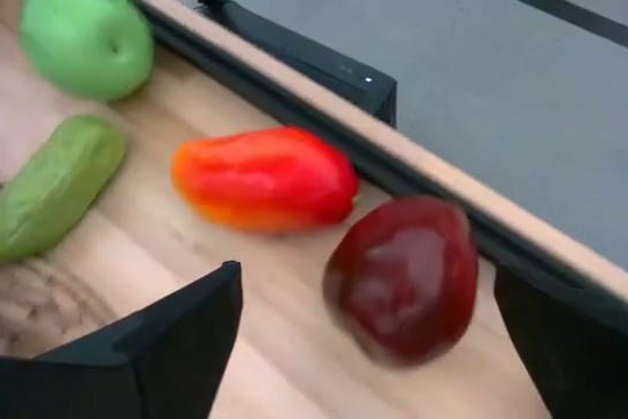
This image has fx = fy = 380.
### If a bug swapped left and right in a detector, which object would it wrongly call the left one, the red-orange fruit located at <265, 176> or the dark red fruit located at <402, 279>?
the dark red fruit

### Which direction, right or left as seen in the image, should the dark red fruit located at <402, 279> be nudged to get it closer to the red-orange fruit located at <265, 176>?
left

